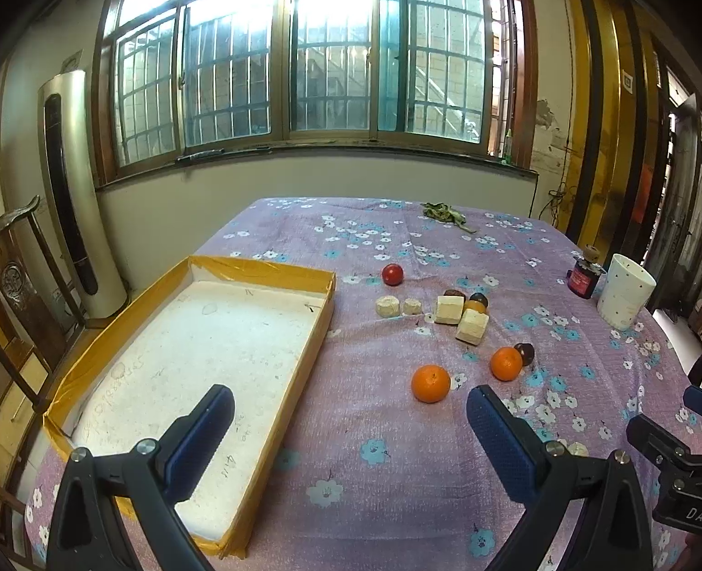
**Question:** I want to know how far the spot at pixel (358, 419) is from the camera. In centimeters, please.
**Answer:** 21.9 cm

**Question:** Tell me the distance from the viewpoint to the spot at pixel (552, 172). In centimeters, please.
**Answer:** 119.2 cm

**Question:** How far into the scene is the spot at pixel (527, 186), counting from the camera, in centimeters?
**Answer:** 126.6 cm

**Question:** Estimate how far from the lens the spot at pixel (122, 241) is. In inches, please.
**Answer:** 58.3 in

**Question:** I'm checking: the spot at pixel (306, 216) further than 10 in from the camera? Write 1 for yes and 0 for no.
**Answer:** 1

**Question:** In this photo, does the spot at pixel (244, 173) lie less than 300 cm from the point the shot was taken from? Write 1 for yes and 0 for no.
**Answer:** 1

